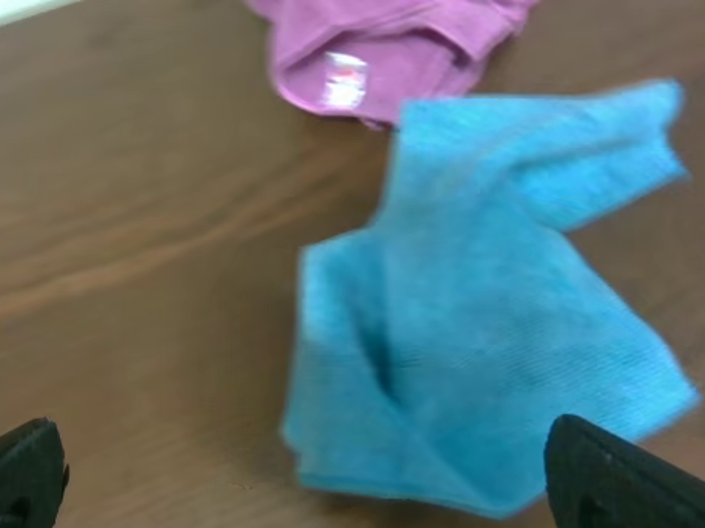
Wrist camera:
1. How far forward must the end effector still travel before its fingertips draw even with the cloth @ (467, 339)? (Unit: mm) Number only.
101
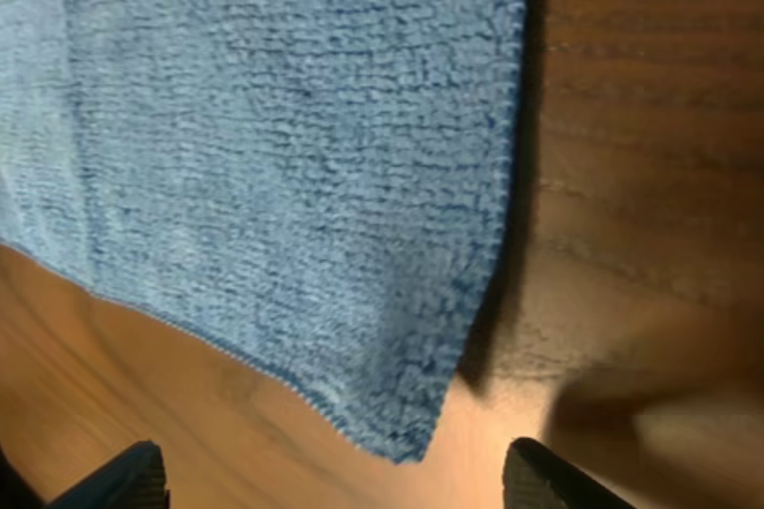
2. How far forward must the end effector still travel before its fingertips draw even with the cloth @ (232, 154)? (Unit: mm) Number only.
64
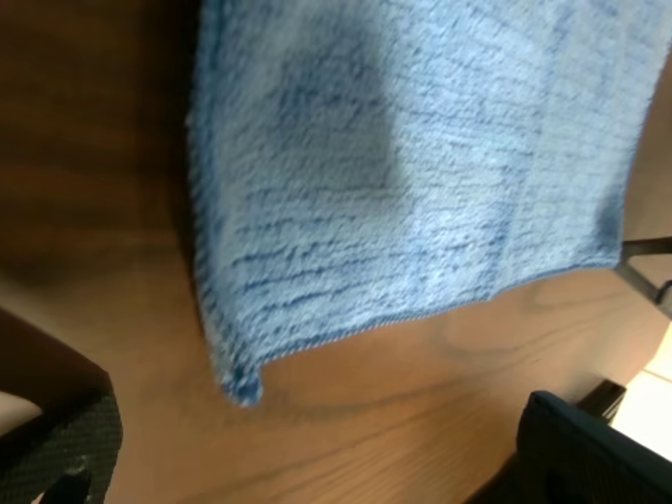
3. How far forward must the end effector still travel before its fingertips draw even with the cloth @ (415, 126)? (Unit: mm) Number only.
64
